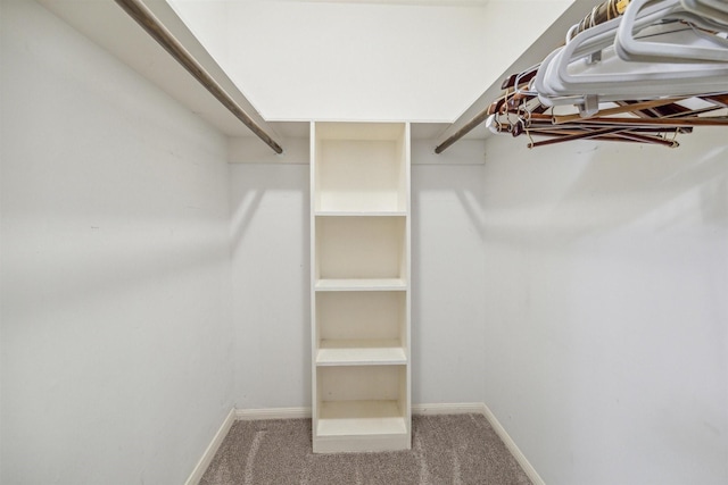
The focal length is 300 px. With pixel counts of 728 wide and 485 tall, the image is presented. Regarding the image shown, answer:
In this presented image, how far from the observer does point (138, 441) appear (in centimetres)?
103

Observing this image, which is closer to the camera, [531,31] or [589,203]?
[589,203]

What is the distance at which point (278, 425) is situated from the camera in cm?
182

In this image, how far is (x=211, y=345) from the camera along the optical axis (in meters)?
1.58

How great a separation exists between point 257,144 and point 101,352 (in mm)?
1303

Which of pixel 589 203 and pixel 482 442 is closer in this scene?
pixel 589 203

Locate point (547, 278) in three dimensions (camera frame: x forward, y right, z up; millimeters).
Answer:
(1288, 791, -157)

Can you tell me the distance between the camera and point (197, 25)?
1494mm

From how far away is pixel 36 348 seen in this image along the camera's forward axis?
0.72 m

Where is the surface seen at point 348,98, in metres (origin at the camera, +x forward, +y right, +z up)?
(1.86, -0.10, 0.90)

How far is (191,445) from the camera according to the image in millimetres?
1367

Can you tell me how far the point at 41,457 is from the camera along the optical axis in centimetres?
73

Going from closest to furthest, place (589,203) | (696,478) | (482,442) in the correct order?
(696,478), (589,203), (482,442)

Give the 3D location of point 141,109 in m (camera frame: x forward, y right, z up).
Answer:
(1.06, -0.79, 0.47)

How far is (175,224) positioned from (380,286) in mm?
992

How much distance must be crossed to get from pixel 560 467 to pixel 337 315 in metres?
1.26

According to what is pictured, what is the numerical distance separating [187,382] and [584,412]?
162 centimetres

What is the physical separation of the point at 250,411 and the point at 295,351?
47cm

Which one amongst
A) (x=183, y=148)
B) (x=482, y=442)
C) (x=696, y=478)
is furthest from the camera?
(x=482, y=442)

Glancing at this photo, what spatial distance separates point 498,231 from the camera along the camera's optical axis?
172 centimetres

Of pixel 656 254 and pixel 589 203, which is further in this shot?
pixel 589 203

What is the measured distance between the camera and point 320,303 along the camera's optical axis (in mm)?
1830

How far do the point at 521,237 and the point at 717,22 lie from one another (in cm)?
119
